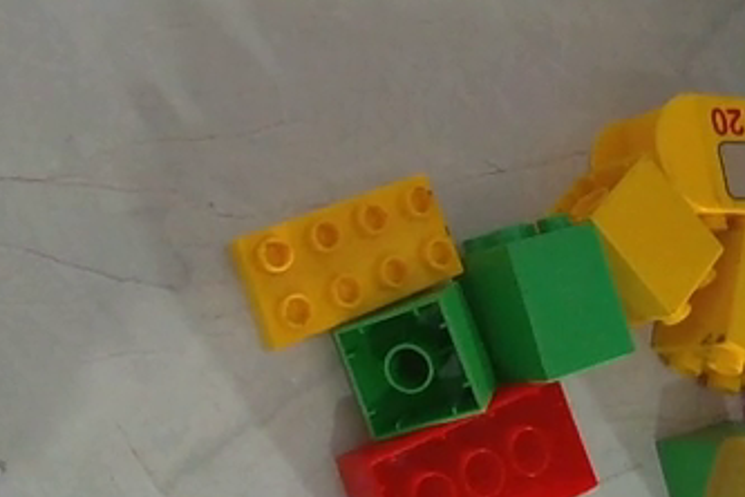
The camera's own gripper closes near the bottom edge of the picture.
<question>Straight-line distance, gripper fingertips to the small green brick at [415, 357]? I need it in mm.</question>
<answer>154</answer>
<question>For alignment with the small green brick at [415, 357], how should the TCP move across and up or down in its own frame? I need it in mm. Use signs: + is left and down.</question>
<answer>-43, 82</answer>
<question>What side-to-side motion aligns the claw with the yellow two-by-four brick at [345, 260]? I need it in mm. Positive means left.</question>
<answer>-25</answer>
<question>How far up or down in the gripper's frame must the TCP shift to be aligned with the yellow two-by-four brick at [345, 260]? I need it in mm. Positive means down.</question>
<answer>61</answer>
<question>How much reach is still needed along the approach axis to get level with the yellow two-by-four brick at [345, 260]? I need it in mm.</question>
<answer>139</answer>
